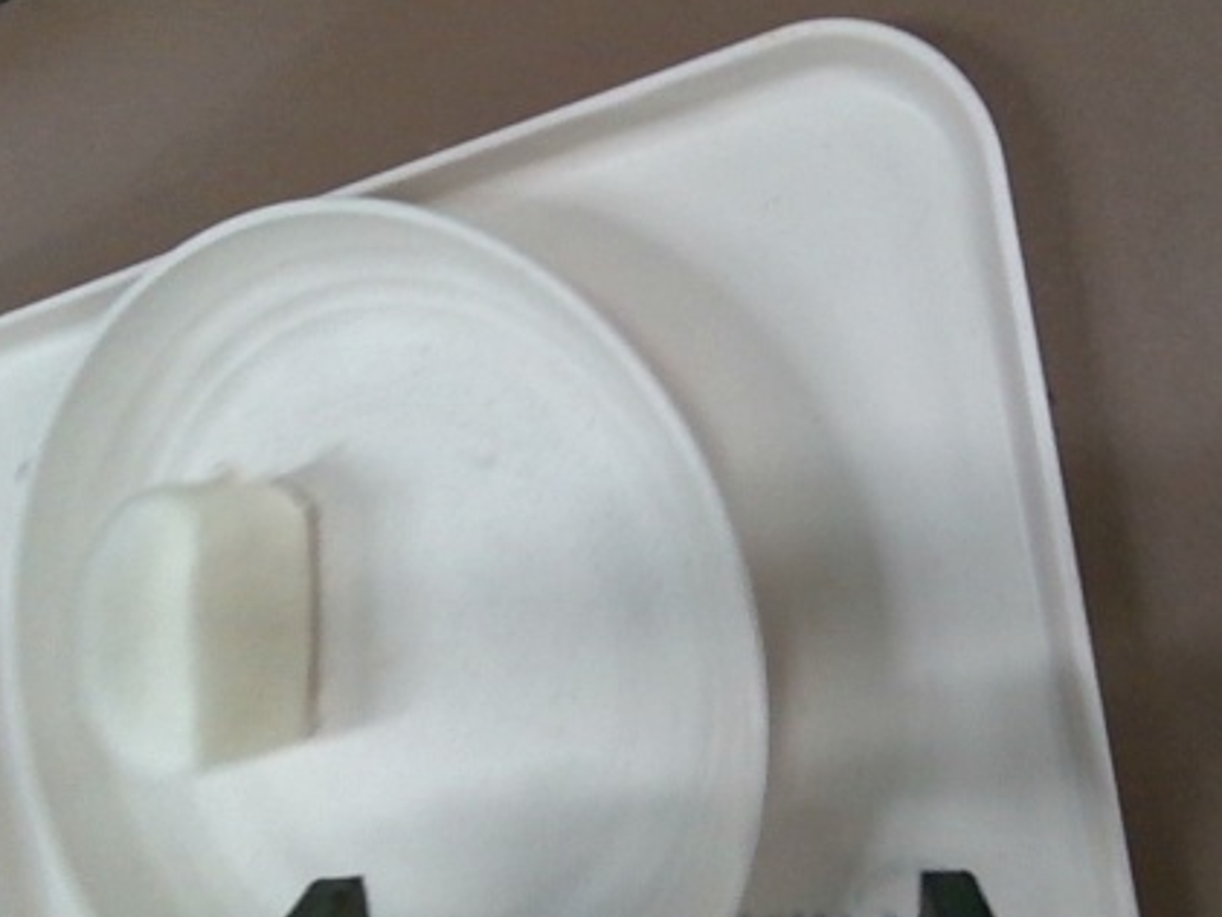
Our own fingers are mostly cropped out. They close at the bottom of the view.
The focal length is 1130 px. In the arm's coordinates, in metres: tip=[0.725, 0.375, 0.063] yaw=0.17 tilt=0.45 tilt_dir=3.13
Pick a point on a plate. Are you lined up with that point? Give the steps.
Plate: at (532, 755)
Going straight down, the gripper lands at: (797, 792)
Gap right in the picture ≈ -0.062 m
Gap up in the picture ≈ 0.001 m
Picture right, in the arm's axes = (cos(yaw), sin(yaw)) = (cos(0.17), sin(0.17)) = (0.986, 0.169)
Picture up, in the arm's axes = (-sin(yaw), cos(yaw)) = (-0.169, 0.986)
Move = gap right · picture right + gap up · picture up = -0.062 · (0.986, 0.169) + 0.001 · (-0.169, 0.986) = (-0.061, -0.009) m
Target = tip + move = (0.725, 0.375) + (-0.061, -0.009) = (0.664, 0.366) m
Length of the move = √((-0.061)² + (-0.009)²) = 0.062 m
Lined up (within 0.02 m)? 0.062 ≥ 0.02, so no
